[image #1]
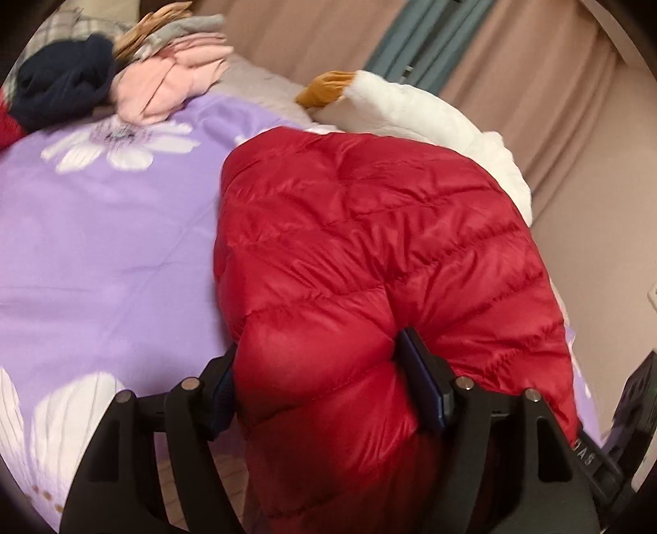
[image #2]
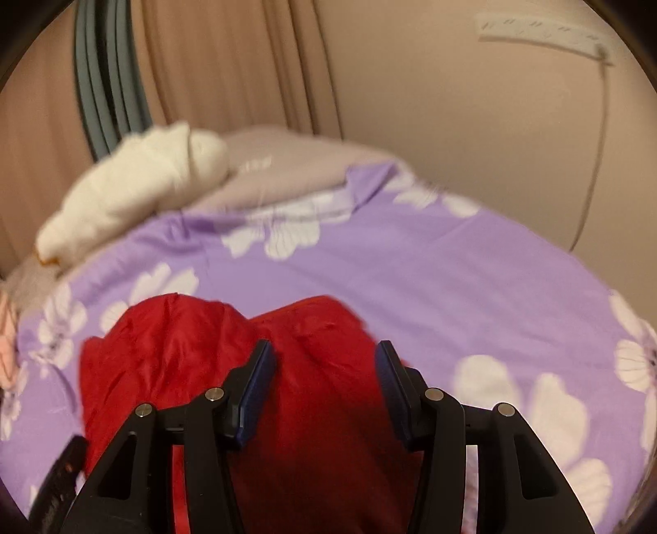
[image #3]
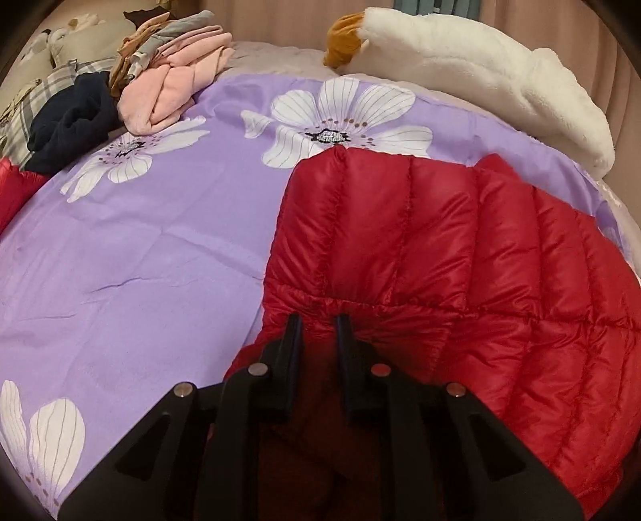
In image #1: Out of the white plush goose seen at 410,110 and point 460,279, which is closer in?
Point 460,279

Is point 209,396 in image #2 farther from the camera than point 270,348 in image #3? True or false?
False

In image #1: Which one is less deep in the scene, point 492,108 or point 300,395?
Point 300,395

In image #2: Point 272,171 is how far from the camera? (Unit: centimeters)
43 cm

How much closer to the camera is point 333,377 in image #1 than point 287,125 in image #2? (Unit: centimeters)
92 cm

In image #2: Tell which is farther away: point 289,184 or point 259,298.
Point 289,184

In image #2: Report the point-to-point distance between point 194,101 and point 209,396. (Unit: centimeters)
118 cm

